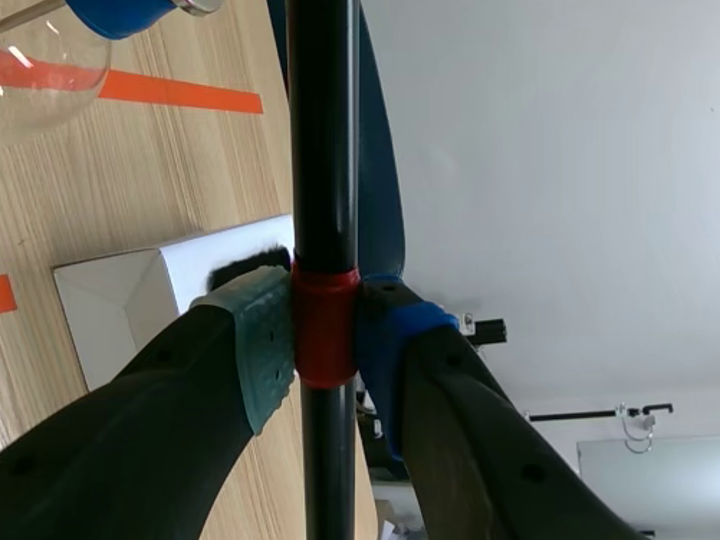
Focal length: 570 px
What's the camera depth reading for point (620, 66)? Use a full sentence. The estimated depth of point (620, 66) from the camera is 4 ft.
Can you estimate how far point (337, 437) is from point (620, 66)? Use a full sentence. In the real scene, point (620, 66) and point (337, 437) are separated by 4 ft, point to point.
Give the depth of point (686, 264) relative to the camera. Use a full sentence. By my estimate, point (686, 264) is 5 ft from the camera.
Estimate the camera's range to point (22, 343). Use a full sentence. From the viewpoint of this photo, point (22, 343) is 1 ft away.
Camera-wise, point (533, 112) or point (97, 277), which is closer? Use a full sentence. Of point (97, 277) and point (533, 112), the one nearer the lens is point (97, 277).
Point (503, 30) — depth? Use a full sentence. The camera sees point (503, 30) at a depth of 4 ft.
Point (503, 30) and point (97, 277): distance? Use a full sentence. As the crow flies, point (503, 30) to point (97, 277) is 4 ft.
